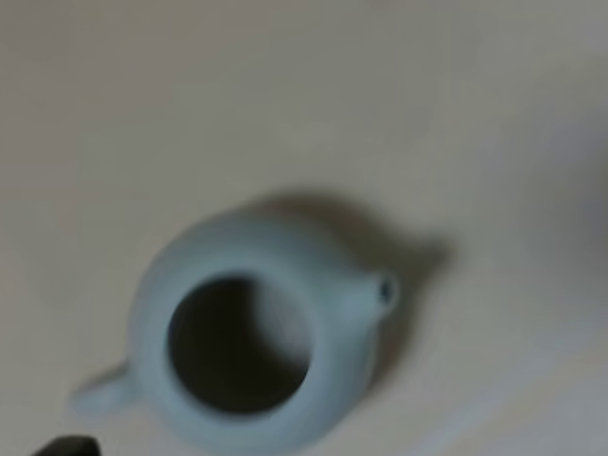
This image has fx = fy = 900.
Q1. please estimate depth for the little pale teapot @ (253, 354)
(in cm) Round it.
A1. 34 cm

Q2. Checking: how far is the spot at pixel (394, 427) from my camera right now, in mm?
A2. 355 mm

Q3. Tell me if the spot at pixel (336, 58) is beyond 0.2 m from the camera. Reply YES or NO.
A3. YES

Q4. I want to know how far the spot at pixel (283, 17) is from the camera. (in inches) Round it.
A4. 14 in

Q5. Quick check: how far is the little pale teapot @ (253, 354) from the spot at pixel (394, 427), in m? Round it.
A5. 0.06 m

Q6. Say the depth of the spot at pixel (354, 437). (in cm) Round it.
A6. 36 cm

